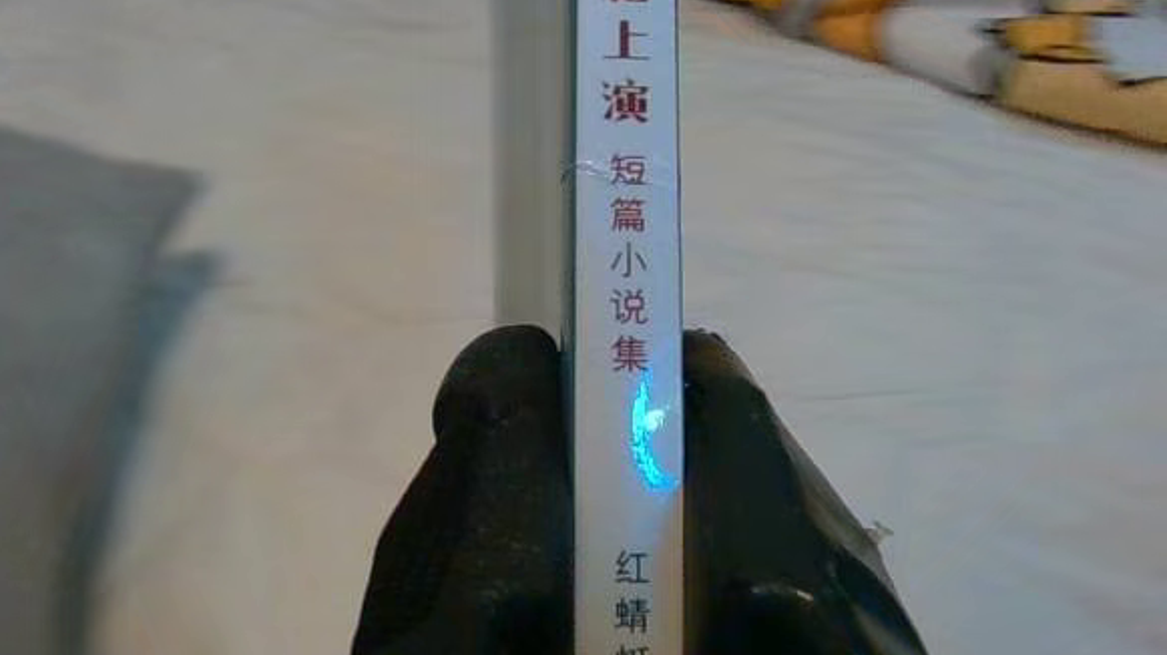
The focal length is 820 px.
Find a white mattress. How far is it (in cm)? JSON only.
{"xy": [322, 183], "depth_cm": 54.2}
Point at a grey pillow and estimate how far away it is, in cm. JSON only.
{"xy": [5, 422], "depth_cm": 25.5}
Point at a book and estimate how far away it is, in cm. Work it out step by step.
Location: (629, 125)
Endpoints: (573, 303), (681, 303)
Apparent size = 681 - 573 = 108 px
Actual size ≈ 1.0 cm
Distance from the camera = focal length * actual size / apparent size = 820 * 1.0 / 108 = 7.6 cm
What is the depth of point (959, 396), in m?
0.396
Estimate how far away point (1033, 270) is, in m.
0.471
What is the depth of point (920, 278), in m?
0.465
